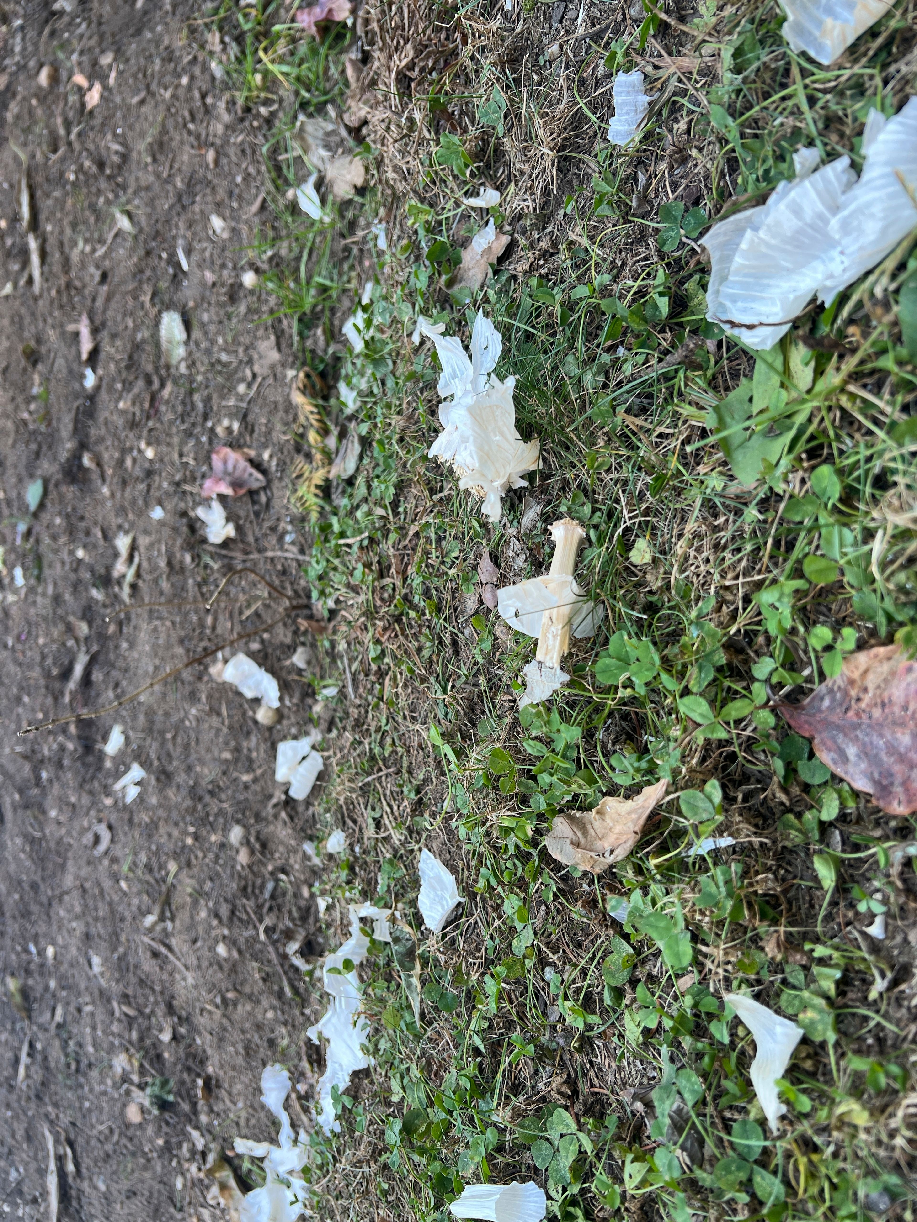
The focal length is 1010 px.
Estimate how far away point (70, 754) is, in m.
0.563
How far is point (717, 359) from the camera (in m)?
0.304
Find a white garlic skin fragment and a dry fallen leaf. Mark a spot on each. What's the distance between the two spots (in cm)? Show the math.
White garlic skin fragment: at (561, 592), depth ≈ 33.1 cm
Dry fallen leaf: at (602, 830), depth ≈ 31.8 cm
Difference across the image ≈ 7.6 cm
Depth difference = 33.1 − 31.8 = 1.3 cm
Total distance = √(difference across the image² + depth difference²) = √(7.6² + 1.3²) = 7.7 cm
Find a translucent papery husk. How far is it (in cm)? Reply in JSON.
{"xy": [343, 1022], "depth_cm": 42.2}
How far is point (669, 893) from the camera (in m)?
0.303
